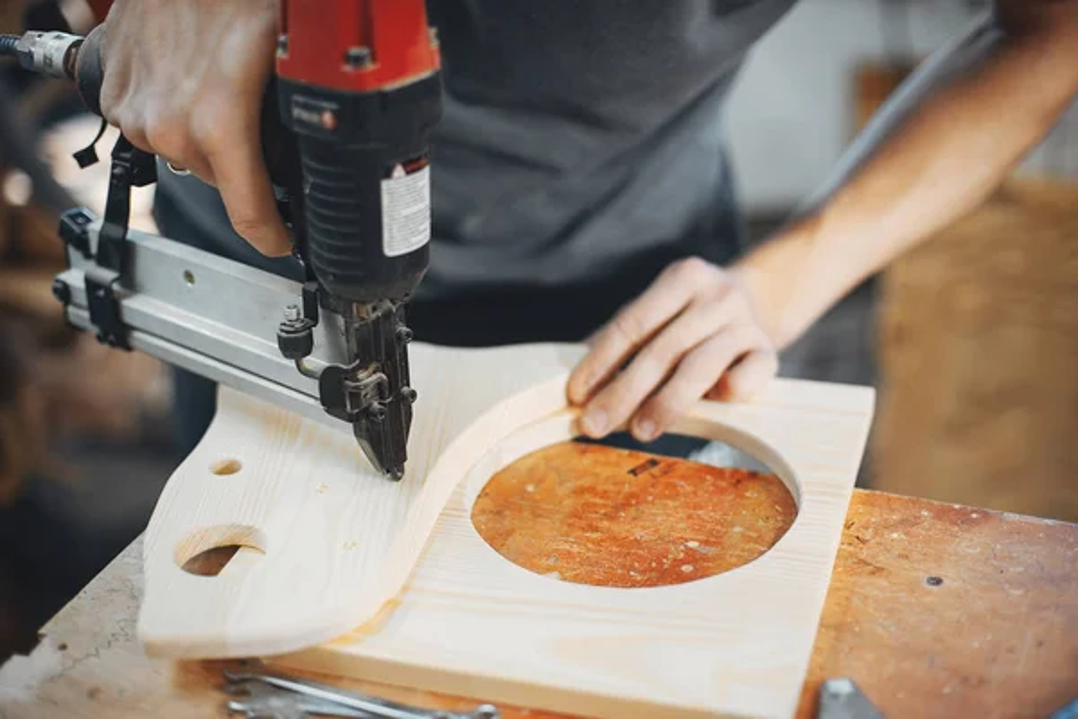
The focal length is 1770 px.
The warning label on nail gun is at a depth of 80.8 cm.
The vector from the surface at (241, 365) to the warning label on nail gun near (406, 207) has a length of 18.0 cm.
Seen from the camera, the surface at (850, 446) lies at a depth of 96.4 cm.
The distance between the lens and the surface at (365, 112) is 77.9 cm.
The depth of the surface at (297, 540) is 87.3 cm.
